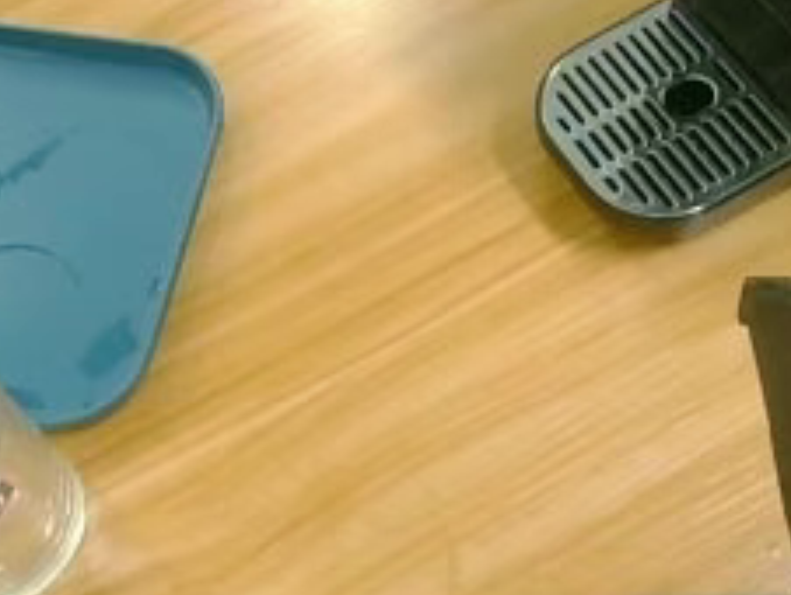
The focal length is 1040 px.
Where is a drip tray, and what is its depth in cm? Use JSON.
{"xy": [652, 117], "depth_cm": 37.8}
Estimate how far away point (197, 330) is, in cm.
39.0
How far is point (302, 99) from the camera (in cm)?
42.4
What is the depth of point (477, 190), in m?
0.401
